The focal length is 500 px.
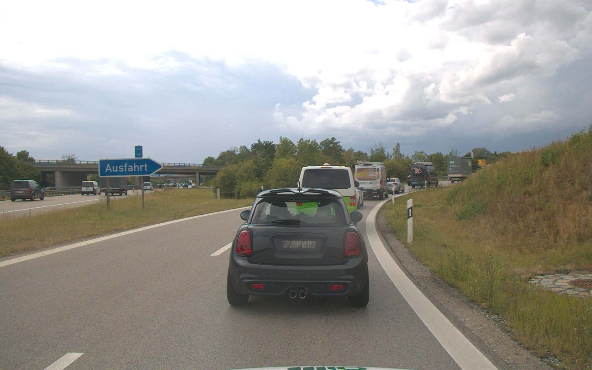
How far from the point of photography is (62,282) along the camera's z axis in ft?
24.6

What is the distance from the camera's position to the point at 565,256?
9.54 metres

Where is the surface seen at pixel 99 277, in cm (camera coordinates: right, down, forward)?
(-321, 144, 794)

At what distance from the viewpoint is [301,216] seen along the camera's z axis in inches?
308

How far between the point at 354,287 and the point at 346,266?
259 mm

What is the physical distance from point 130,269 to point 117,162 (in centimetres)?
2078

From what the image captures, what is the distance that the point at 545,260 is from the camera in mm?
9519

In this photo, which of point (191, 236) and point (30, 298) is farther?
point (191, 236)

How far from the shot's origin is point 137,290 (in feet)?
23.0

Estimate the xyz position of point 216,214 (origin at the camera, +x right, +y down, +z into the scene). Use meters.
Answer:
(-3.68, 1.36, 21.67)

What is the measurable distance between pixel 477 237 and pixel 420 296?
945 centimetres

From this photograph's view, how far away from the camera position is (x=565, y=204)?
13.2 metres

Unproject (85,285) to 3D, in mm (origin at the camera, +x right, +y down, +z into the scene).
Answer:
(-3230, 1474, 7465)

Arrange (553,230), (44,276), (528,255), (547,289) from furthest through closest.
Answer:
(553,230)
(528,255)
(44,276)
(547,289)

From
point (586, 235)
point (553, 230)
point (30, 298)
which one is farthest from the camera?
point (553, 230)

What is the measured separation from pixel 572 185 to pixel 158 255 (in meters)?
12.1

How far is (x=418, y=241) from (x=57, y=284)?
8.15 m

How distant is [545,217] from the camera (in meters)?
13.5

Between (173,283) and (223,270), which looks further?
(223,270)

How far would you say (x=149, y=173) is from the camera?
91.8 ft

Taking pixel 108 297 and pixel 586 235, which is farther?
pixel 586 235

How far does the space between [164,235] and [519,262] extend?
909cm

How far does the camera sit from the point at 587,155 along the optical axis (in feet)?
50.8
